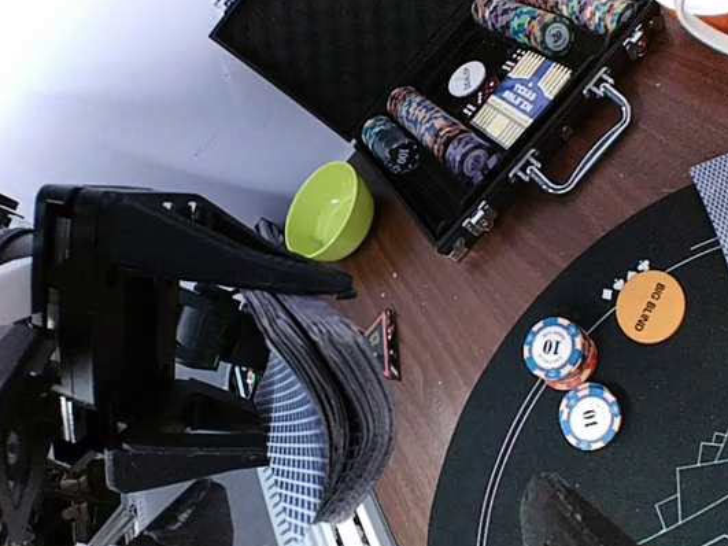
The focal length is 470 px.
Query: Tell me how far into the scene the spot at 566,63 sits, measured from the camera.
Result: 353 millimeters
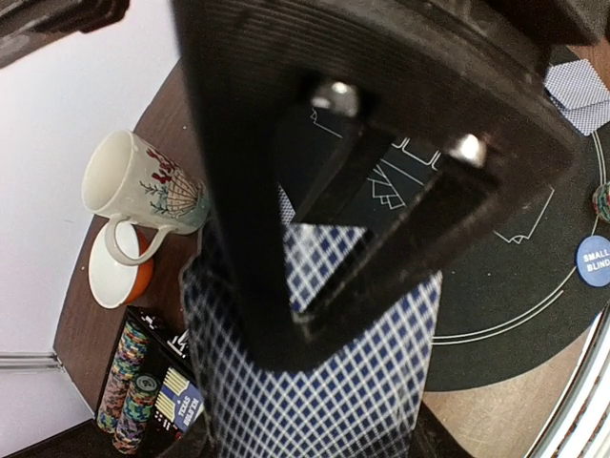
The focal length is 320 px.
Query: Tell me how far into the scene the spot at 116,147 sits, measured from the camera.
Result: 296 millimeters
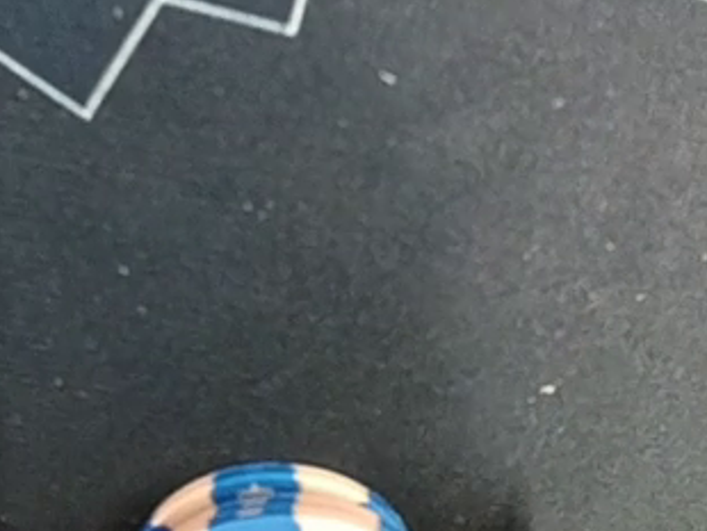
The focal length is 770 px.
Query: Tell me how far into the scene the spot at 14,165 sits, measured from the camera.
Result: 83 millimeters
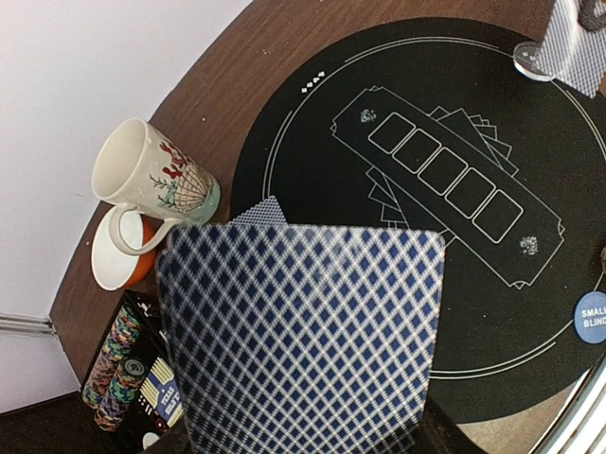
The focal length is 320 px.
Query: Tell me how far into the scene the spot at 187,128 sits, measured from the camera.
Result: 447 millimeters
